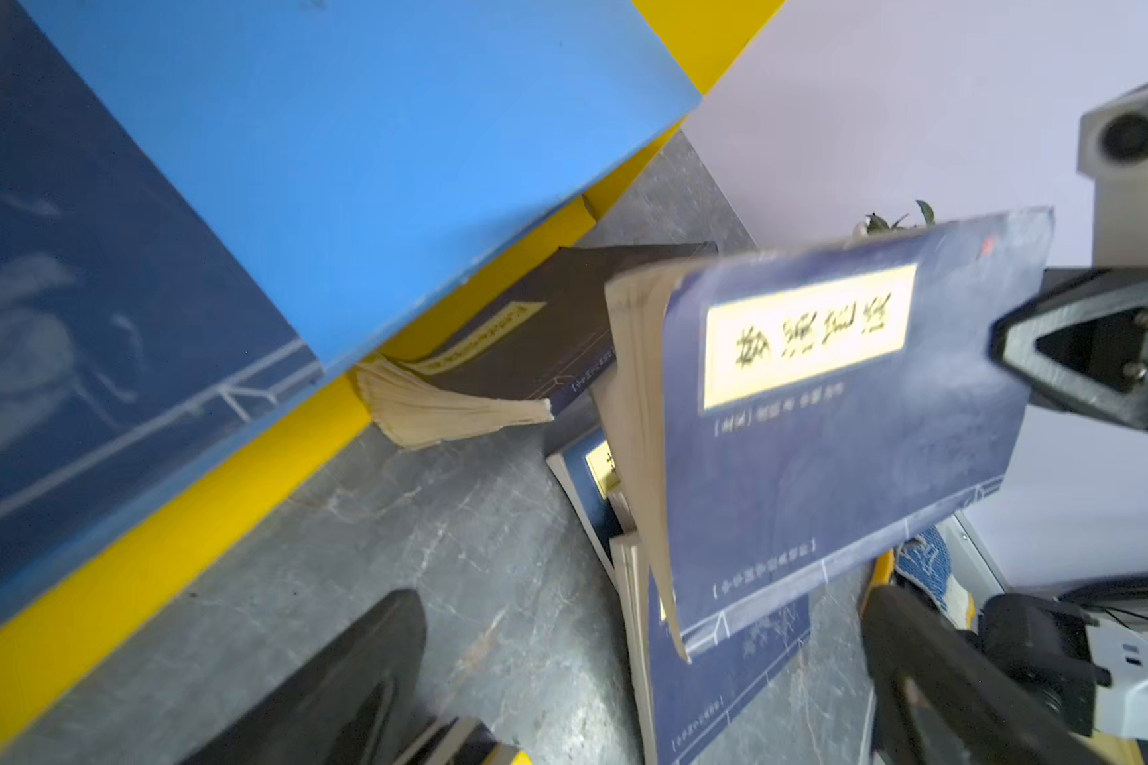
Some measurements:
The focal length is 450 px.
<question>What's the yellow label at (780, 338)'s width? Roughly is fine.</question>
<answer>3 centimeters</answer>
